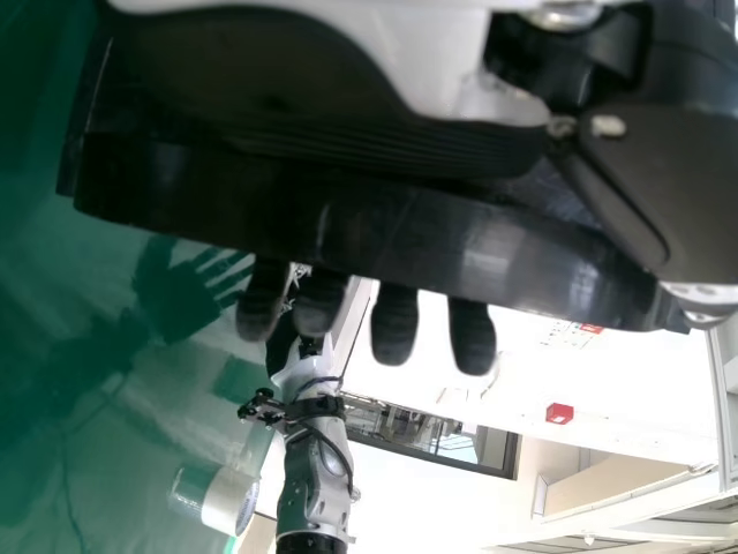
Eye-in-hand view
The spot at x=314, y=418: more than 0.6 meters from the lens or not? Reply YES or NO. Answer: NO.
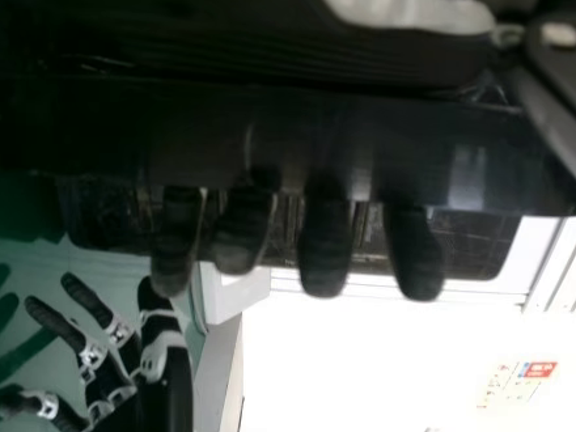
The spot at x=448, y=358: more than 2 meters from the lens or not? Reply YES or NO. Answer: NO.
